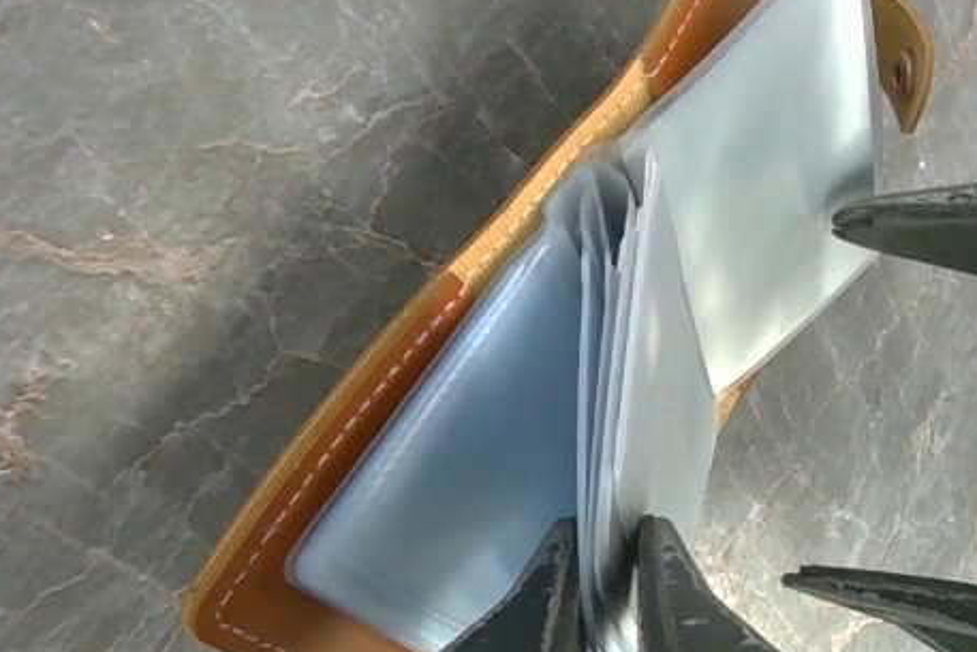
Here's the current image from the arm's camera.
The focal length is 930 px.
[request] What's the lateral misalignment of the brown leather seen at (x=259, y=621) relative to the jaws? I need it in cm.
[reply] 5 centimeters left
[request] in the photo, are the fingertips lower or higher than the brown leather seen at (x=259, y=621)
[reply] higher
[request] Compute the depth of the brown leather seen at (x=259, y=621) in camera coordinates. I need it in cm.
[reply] 13 centimeters
